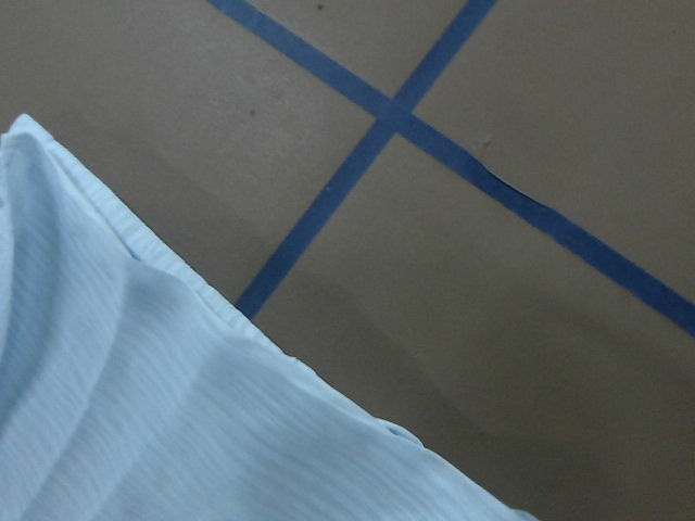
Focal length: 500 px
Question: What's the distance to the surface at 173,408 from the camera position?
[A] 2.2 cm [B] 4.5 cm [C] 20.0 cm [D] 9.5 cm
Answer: C

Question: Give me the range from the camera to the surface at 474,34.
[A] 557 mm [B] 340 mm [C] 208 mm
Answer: C

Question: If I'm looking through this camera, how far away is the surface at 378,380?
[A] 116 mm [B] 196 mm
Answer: B

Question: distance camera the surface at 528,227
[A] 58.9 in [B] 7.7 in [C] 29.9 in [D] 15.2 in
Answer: B

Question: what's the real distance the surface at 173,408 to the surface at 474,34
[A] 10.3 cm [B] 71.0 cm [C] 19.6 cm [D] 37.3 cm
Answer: C

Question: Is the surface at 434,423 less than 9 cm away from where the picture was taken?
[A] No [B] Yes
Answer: A

